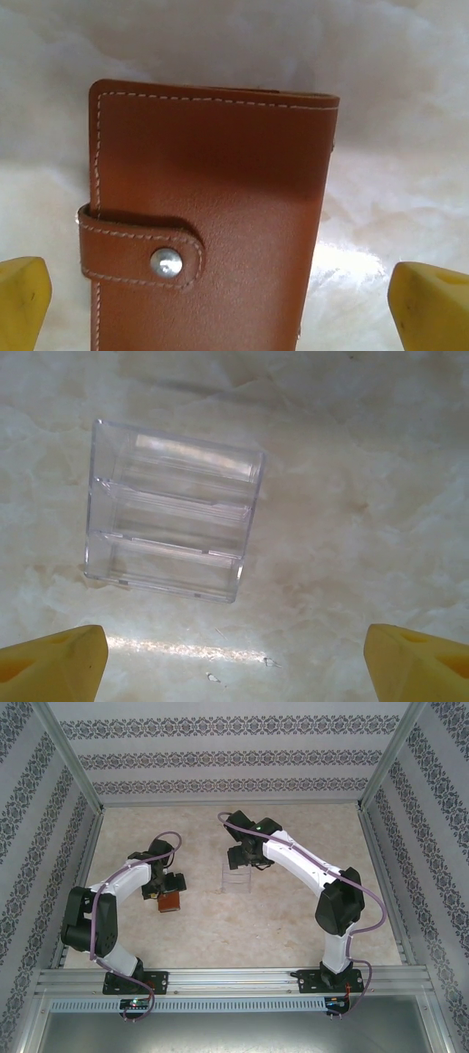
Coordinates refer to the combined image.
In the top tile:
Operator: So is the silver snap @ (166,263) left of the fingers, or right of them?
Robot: Left
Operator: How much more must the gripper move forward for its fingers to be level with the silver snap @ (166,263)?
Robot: 0.012 metres
